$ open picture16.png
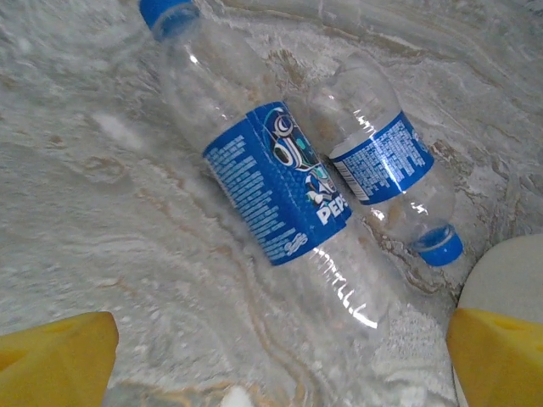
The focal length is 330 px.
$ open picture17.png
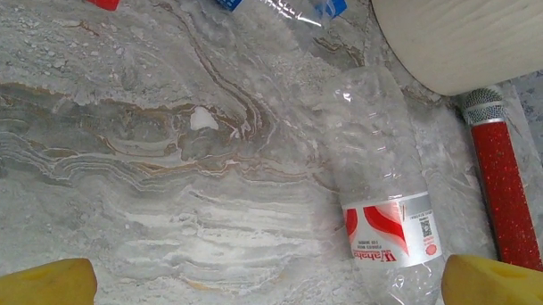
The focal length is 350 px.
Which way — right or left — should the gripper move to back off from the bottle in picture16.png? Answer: left
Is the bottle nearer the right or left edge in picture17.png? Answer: right
